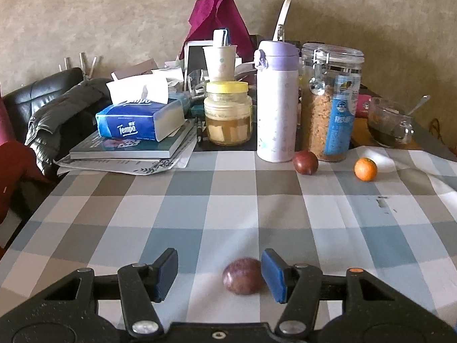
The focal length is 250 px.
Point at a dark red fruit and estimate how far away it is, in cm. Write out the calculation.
Position in the image: (305, 161)
Edge pixels: (305, 149), (305, 175)
Span in the image = 175 - 149 = 26 px
Physical span ≈ 3.8 cm
Depth = focal length · physical span / span in the image = 250 · 3.8 / 26 = 36.5 cm
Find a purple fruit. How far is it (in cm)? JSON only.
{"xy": [244, 279], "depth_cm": 20.3}
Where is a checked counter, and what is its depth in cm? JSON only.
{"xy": [251, 208], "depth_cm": 31.3}
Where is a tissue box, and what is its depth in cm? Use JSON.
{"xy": [139, 120], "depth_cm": 42.4}
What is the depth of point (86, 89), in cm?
72.1
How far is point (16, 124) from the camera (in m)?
1.355
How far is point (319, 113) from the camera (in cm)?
34.8
